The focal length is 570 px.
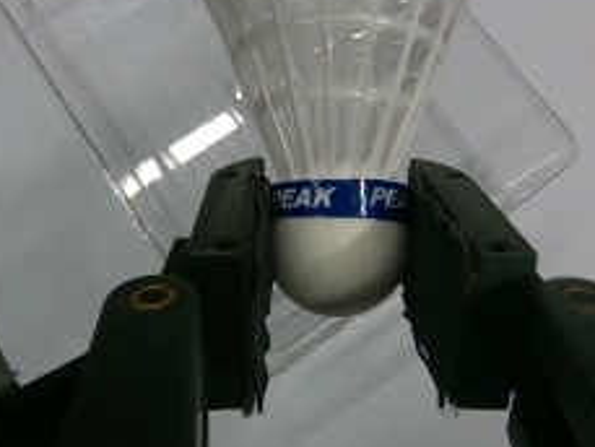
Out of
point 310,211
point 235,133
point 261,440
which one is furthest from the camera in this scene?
point 235,133

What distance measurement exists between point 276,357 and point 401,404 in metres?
0.063

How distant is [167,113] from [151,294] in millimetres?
239

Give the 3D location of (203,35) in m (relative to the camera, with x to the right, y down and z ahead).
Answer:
(-0.052, -0.104, 0.304)

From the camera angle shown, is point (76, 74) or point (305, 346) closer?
point (305, 346)

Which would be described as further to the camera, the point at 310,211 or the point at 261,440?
the point at 261,440

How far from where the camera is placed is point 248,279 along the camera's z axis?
3.01 inches

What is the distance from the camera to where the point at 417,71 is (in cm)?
8.7

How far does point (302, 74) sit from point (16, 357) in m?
0.253

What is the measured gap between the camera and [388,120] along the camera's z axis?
8.6cm

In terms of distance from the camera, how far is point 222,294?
76mm

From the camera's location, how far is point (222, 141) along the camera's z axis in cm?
29.4

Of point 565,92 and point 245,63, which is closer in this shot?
point 245,63

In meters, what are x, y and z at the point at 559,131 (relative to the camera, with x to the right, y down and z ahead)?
(0.138, -0.049, 0.298)

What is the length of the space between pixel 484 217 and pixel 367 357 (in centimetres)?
20.6

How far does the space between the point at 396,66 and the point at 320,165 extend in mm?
19

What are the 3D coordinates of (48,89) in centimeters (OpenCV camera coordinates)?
(-13.5, -7.2, 29.7)

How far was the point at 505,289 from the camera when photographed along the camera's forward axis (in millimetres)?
74

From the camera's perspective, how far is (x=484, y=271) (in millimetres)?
74

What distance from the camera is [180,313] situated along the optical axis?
6.8 centimetres

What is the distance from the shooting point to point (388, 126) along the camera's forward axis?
0.086 meters

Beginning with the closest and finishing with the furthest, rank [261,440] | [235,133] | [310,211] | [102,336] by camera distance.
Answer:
[102,336] → [310,211] → [261,440] → [235,133]

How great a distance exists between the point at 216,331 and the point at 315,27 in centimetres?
4.6
